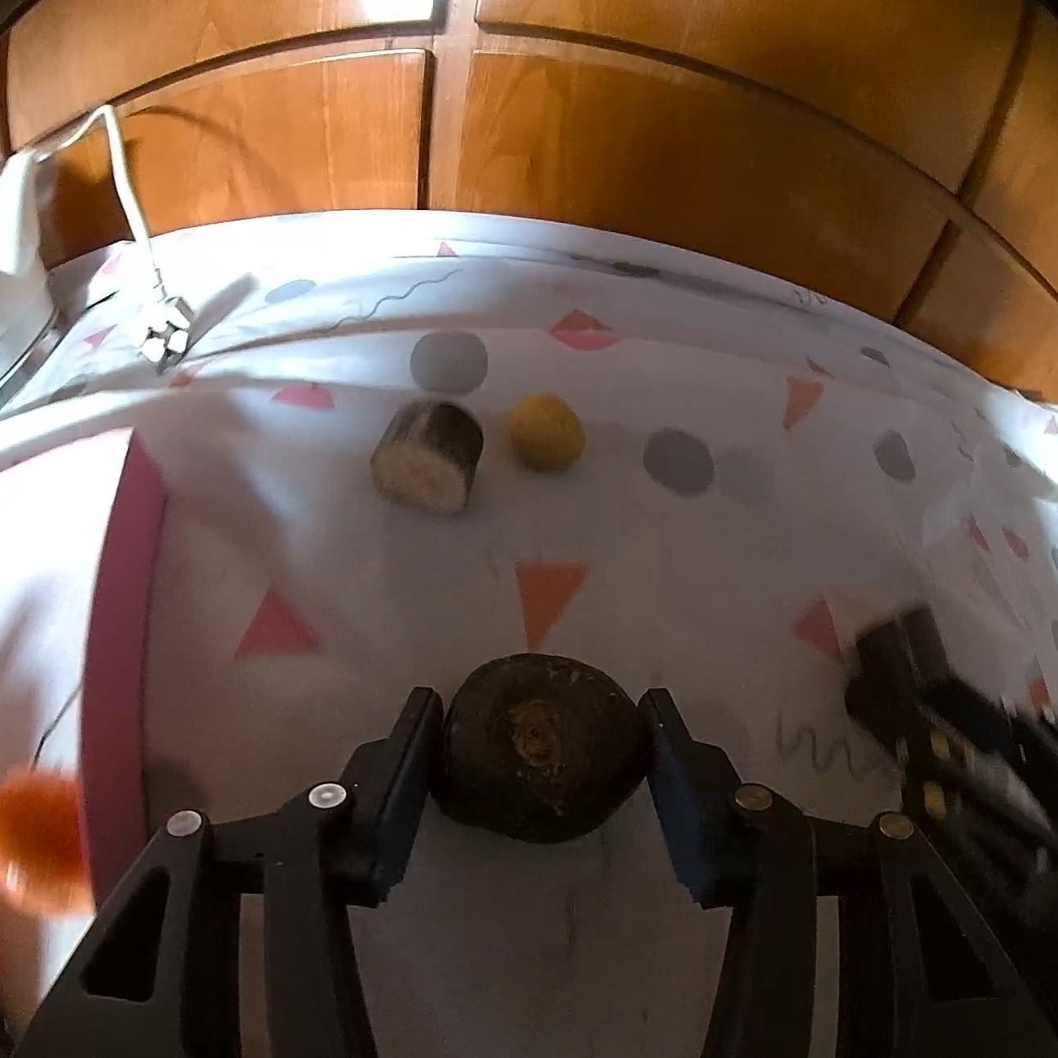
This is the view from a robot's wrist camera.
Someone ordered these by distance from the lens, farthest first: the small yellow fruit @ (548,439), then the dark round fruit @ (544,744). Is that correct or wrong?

correct

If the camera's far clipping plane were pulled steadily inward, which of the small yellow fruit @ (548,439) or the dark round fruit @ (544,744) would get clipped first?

the small yellow fruit

